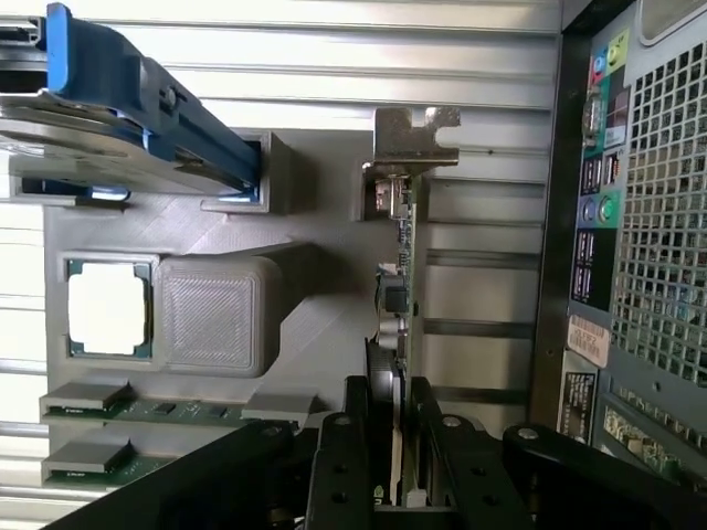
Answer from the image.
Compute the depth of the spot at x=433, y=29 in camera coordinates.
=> 23.5 centimeters.
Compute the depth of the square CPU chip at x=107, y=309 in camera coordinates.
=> 23.5 centimeters.
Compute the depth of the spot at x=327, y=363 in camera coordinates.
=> 24.8 centimeters.
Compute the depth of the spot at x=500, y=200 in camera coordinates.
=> 24.2 centimeters.
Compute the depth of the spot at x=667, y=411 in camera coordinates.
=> 15.0 centimeters.
